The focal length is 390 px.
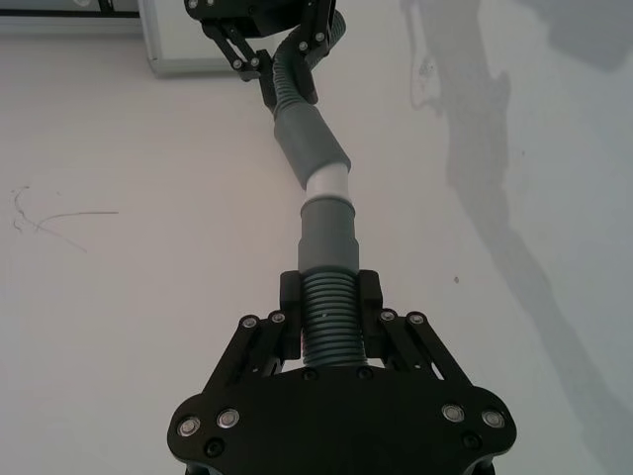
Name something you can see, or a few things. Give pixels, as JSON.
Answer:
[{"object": "short white band", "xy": [326, 184]}]

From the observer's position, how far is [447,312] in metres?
0.296

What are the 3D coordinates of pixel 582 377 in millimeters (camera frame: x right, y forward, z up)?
(138, 199, -72)

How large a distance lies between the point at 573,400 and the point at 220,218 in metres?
0.522

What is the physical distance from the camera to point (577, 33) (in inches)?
8.32

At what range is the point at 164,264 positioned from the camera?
563 mm

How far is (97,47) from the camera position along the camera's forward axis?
76.7 centimetres

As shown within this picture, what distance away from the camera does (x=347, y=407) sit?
0.110 meters

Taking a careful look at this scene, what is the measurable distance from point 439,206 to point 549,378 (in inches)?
5.70

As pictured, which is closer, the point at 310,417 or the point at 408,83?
the point at 310,417

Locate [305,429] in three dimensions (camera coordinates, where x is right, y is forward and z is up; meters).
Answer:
(-0.003, 0.102, -0.050)

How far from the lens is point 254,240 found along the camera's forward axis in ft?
2.021

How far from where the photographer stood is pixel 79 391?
0.465 meters

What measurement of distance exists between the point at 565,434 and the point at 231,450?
0.198 meters

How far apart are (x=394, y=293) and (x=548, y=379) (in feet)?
0.530

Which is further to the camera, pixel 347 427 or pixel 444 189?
pixel 444 189

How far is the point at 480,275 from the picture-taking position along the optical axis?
10.51 inches

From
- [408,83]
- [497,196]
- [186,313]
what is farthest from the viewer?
[186,313]
